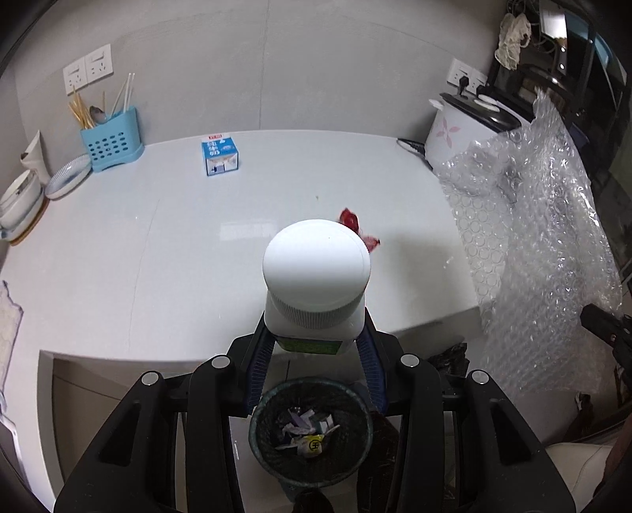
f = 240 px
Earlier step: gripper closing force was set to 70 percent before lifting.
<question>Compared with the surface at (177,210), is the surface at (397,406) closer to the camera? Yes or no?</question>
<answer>Yes.</answer>
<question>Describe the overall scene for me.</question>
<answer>A gripper holds a white-capped bottle in front of a glossy white counter in what looks like a kitchen. A utensil basket and dishes sit on the left, a small carton is near the wall, and a cooker and a large sheet of bubble wrap are on the right. Below the counter is an open bin with some rubbish in it.</answer>
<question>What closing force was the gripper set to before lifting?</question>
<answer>70 percent</answer>
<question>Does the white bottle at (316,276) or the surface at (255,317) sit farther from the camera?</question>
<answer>The surface at (255,317).</answer>
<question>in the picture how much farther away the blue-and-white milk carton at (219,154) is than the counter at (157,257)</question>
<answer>10.3 cm.</answer>
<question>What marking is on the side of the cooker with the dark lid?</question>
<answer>A pink flower design</answer>
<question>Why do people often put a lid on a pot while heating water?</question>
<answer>A lid traps heat and steam, so the water boils sooner and uses less energy.</answer>
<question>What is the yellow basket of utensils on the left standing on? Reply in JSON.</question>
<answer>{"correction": "The utensil basket is blue, not yellow.", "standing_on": "the white countertop"}</answer>
